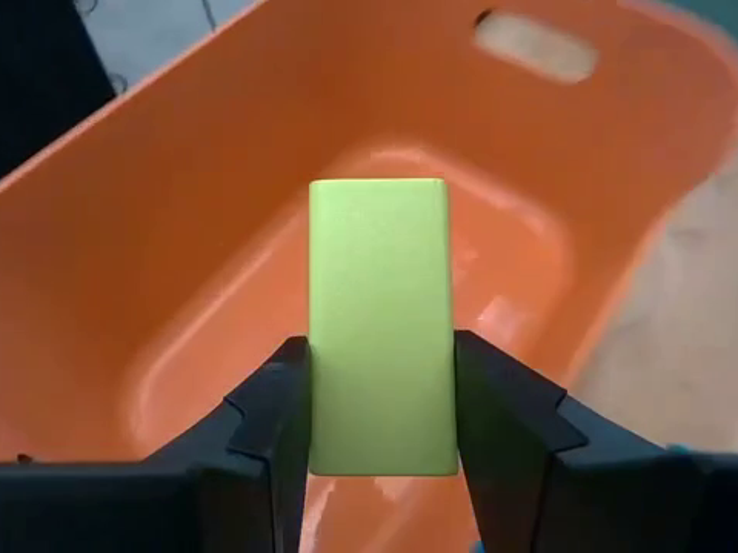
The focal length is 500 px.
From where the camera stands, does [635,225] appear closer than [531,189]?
Yes

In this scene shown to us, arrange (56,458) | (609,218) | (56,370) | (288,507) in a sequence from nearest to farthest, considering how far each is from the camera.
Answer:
(288,507), (56,458), (56,370), (609,218)

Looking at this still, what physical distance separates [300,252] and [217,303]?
0.055m

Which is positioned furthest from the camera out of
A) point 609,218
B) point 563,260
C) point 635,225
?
point 563,260

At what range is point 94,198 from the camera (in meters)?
0.193

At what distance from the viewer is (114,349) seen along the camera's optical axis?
235 mm

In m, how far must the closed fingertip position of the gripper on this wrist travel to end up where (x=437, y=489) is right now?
0.138

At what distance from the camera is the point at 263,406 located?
0.072 m

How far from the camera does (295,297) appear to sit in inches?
10.69

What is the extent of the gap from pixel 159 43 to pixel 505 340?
1896mm

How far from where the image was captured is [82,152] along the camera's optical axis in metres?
0.180

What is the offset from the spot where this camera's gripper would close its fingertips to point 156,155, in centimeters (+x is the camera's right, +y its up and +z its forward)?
(-9.2, 7.2, 9.7)

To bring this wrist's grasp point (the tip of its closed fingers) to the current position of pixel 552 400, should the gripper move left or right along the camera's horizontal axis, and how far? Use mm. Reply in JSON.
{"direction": "right", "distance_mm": 27}

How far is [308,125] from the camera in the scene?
0.909 feet

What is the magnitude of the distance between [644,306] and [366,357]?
0.231 meters

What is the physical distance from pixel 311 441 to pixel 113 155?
0.504 feet

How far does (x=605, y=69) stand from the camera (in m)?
0.230

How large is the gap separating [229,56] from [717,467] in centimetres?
22.6

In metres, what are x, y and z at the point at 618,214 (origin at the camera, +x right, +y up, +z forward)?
(0.118, 0.030, 0.248)

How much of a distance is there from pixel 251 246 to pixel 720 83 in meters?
0.223

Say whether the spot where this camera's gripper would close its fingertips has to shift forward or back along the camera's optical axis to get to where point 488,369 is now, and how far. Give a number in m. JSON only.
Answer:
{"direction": "back", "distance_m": 0.023}

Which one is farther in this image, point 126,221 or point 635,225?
point 635,225

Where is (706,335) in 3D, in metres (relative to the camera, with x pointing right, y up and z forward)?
(0.173, -0.031, 0.271)

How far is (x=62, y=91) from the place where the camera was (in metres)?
1.213

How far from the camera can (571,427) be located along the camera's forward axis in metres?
0.068

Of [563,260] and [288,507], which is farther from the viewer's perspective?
[563,260]

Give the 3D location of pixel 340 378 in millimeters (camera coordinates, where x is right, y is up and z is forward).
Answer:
(-6, -20, 99)
